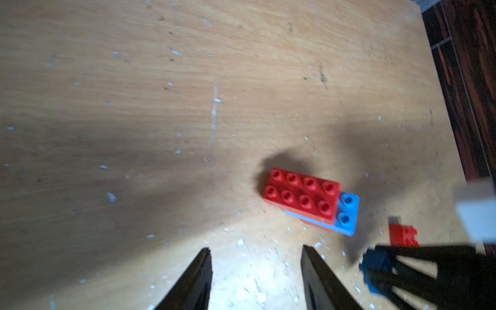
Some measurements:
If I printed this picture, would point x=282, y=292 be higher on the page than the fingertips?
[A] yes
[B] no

[B] no

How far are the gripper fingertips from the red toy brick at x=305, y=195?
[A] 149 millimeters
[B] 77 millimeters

[B] 77 millimeters

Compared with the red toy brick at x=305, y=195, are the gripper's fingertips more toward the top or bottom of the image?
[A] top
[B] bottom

[B] bottom

